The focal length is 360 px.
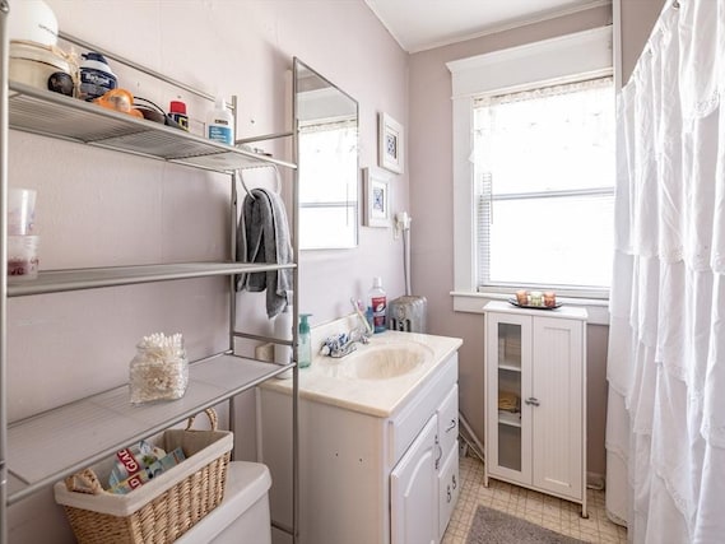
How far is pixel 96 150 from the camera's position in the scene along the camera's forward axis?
834mm

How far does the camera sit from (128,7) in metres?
0.88

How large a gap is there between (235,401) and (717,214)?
1282 millimetres

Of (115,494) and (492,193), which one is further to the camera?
(492,193)

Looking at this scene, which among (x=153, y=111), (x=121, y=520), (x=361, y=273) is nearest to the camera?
(x=121, y=520)

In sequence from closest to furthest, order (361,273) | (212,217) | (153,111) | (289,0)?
(153,111), (212,217), (289,0), (361,273)

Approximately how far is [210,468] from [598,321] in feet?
6.34

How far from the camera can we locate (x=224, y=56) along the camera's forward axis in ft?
3.72

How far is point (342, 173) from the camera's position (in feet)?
5.52

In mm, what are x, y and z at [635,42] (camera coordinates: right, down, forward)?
(1335, -1120, 1716)

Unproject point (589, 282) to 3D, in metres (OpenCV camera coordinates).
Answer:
(1.27, 0.06, 1.97)

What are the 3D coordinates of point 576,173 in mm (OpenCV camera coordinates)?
(1191, -544, 1963)

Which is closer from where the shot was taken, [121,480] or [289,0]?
[121,480]

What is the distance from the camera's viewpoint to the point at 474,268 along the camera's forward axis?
221 cm

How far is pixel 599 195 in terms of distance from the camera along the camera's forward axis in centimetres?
192

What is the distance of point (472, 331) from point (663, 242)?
51.8 inches

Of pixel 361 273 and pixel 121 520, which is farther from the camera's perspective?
pixel 361 273

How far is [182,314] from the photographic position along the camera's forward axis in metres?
1.03

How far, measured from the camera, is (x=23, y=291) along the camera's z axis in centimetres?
49

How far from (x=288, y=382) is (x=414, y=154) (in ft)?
5.69

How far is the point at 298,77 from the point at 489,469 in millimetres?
2100

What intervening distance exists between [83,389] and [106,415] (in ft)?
0.44

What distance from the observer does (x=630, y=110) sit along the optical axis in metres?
1.51
